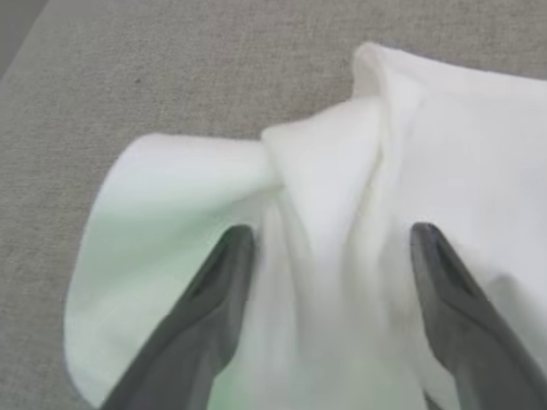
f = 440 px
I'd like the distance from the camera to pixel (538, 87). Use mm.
122 mm
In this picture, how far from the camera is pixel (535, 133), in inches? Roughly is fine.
5 in
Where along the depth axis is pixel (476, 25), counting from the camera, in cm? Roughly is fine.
14 cm
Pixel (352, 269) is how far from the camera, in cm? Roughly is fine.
11 cm
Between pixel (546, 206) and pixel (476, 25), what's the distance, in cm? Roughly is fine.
7 cm
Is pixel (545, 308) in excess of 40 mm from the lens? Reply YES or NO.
YES
